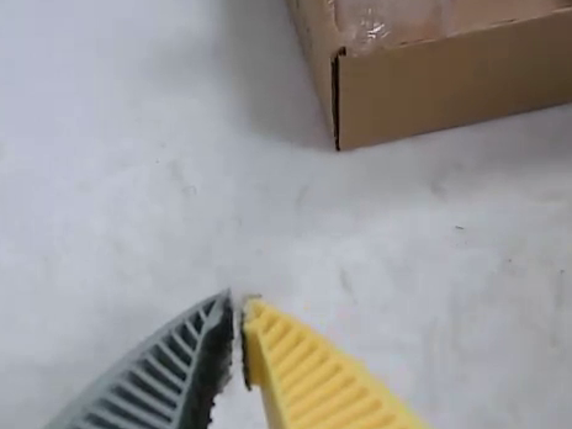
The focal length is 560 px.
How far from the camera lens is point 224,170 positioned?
223 millimetres

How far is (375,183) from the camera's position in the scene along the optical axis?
0.703 ft

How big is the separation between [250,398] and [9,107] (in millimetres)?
178

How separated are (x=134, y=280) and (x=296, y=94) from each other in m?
0.108

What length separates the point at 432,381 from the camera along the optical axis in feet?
0.558

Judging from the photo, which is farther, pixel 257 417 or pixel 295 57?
pixel 295 57

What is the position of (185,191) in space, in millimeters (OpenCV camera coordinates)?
(-40, -9, 218)

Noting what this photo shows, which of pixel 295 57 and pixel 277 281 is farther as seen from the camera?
pixel 295 57

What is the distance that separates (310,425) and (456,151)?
15.3 cm

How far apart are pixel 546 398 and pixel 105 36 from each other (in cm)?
24.8

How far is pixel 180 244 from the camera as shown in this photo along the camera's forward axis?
0.204m

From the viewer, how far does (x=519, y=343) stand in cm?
17.5

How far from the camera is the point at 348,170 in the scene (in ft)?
0.718

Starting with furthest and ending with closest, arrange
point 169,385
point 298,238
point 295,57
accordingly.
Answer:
1. point 295,57
2. point 298,238
3. point 169,385

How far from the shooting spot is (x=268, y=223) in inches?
8.14

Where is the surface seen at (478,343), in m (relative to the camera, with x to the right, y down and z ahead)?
(0.060, 0.040, 0.176)

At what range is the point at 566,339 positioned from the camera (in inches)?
6.90

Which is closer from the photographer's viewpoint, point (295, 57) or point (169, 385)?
point (169, 385)

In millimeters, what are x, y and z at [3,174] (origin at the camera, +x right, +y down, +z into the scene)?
(-118, -17, 231)

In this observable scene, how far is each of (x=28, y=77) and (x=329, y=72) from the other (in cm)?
15.4

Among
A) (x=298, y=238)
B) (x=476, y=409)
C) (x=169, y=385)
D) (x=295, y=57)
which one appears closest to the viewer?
(x=169, y=385)

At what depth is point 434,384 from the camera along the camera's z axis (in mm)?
170
